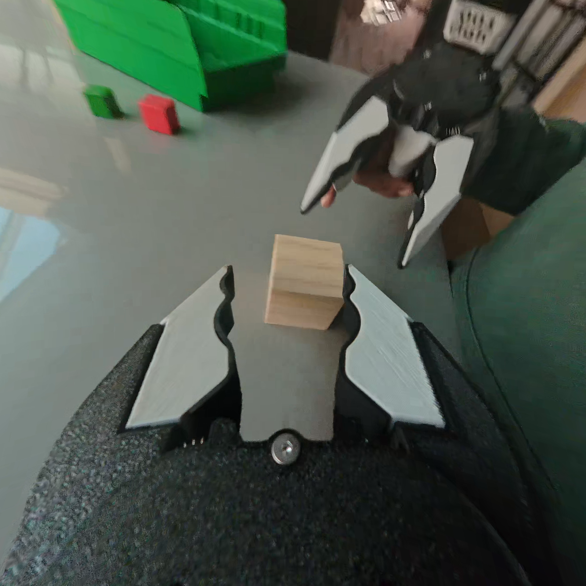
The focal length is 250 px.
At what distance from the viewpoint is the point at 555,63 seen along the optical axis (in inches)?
85.19

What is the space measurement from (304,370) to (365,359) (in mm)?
112

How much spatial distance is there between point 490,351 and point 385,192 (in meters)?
0.170

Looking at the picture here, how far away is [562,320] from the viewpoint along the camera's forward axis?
150 millimetres

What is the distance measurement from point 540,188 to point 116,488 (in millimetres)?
400

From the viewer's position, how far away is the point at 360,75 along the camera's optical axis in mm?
581

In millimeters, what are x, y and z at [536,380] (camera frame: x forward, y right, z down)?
(156, 154, 55)

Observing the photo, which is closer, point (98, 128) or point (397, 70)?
point (397, 70)

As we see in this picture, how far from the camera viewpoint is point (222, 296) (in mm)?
105

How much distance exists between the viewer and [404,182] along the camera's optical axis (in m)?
0.240

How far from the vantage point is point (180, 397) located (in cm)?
6.6

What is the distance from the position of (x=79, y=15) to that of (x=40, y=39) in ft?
0.406

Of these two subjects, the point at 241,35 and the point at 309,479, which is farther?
the point at 241,35

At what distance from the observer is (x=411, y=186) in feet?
0.790

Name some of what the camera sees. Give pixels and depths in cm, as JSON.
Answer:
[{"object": "red block", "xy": [158, 113], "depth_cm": 29.7}, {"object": "plain wooden cube", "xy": [303, 282], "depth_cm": 16.3}, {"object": "green bin", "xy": [177, 47], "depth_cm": 30.4}, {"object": "small green block", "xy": [102, 100], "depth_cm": 29.8}, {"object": "grey table", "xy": [158, 222], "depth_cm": 23.6}]

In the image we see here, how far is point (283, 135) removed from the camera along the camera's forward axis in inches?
14.44

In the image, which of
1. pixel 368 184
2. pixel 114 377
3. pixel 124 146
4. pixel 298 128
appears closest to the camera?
pixel 114 377

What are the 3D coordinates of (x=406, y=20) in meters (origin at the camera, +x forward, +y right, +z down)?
(3.799, 1.762, -4.210)
